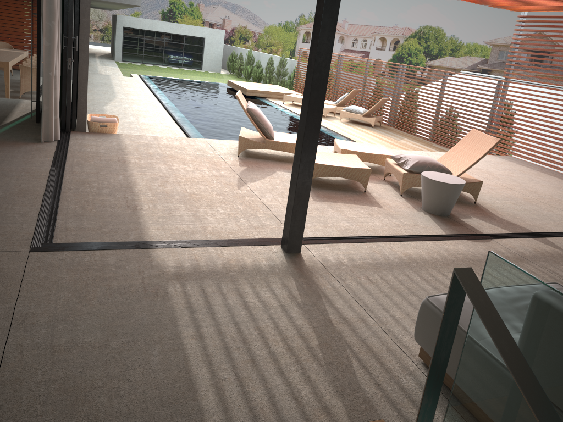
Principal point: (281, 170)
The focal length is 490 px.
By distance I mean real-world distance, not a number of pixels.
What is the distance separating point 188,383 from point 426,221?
3429 mm

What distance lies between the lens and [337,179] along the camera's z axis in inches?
243

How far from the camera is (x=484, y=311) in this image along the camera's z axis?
4.54 feet

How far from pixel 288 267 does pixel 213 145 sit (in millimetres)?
3811

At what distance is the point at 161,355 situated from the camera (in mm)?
2395

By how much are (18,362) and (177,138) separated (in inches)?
203

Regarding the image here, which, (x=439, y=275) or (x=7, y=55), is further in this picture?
(x=7, y=55)

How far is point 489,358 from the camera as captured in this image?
163 cm

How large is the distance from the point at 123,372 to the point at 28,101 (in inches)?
289

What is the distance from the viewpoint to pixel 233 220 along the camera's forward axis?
14.2ft

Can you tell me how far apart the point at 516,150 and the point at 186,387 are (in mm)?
9126

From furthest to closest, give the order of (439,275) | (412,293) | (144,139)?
(144,139) → (439,275) → (412,293)

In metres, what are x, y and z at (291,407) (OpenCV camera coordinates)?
(0.04, 1.06, 2.17)

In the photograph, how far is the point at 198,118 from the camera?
10732mm

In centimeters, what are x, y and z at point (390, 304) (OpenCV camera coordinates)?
(72, 88, 321)

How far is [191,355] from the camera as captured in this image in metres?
2.43

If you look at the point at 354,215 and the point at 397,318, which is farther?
the point at 354,215

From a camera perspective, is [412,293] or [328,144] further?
[328,144]

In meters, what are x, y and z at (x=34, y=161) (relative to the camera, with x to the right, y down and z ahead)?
(-2.60, -0.09, 5.11)

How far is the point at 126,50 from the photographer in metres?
30.5

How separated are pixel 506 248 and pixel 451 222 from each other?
68cm

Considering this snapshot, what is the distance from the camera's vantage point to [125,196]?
4523 mm

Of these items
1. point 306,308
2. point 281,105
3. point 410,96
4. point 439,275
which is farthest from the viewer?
point 281,105
